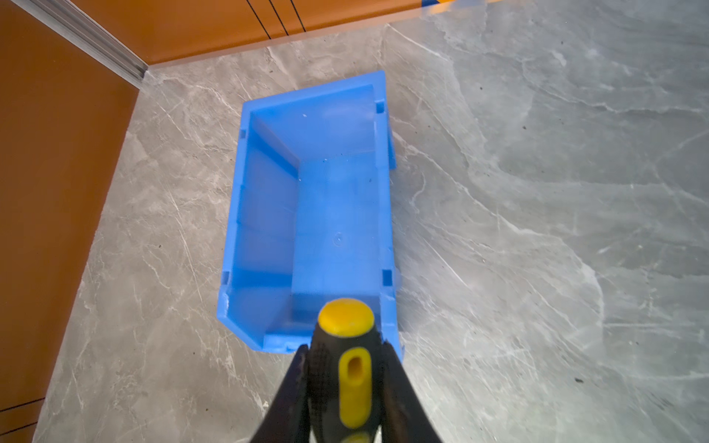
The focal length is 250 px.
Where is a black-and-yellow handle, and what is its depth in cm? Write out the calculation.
Location: (345, 348)
Edges: (308, 370), (381, 370)
Size in the image = 381 - 308 = 73 px
Actual size ≈ 2.1 cm
Depth = focal length * actual size / size in the image = 250 * 2.1 / 73 = 7.2 cm
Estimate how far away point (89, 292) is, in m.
0.421
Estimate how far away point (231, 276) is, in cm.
22.4
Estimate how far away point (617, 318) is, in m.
0.226
